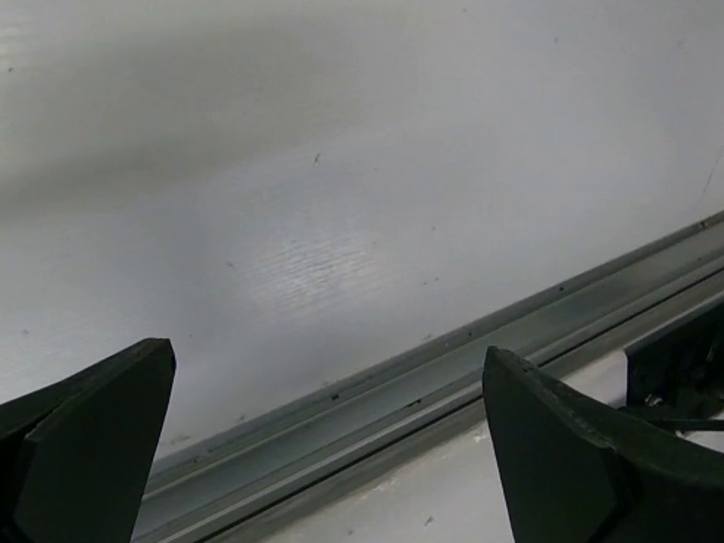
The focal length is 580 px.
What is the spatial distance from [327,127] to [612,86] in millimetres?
180

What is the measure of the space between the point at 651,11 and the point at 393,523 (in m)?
0.32

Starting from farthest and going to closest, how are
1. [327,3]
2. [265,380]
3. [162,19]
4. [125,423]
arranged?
1. [265,380]
2. [327,3]
3. [162,19]
4. [125,423]

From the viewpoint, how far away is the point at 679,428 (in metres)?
0.43

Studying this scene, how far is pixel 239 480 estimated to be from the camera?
0.919 ft

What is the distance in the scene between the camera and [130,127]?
21.2 centimetres

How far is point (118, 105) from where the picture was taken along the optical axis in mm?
208

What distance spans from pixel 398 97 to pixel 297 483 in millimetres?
200

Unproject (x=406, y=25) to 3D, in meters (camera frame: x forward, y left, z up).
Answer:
(0.257, -0.020, 0.108)

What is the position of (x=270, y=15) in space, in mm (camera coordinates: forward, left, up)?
(227, 36, 100)

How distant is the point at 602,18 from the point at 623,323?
200mm

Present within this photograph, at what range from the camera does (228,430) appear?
0.873 feet

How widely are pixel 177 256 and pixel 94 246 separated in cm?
3.1

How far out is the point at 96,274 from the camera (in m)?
0.22

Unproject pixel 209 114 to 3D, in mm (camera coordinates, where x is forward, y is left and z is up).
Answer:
(225, 59, 61)

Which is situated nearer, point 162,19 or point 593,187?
point 162,19

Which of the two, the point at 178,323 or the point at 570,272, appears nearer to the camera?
the point at 178,323

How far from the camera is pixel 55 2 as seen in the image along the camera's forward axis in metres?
0.19

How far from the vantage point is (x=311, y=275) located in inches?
10.43

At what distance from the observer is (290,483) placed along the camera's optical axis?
29.8 cm

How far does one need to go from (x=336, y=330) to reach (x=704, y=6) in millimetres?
292

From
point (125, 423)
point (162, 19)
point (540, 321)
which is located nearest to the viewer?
point (125, 423)

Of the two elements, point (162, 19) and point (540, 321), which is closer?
point (162, 19)
